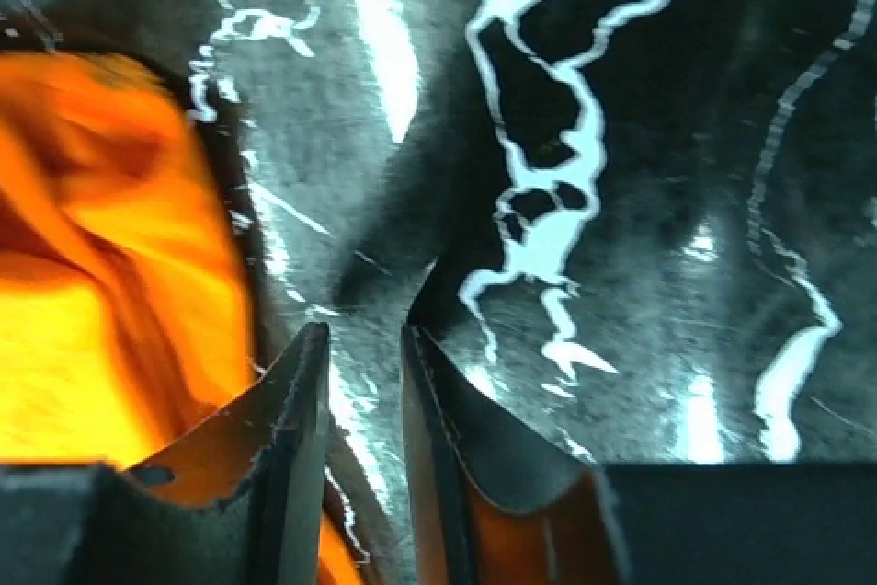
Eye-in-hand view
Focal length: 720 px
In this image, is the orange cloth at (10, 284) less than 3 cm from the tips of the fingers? no
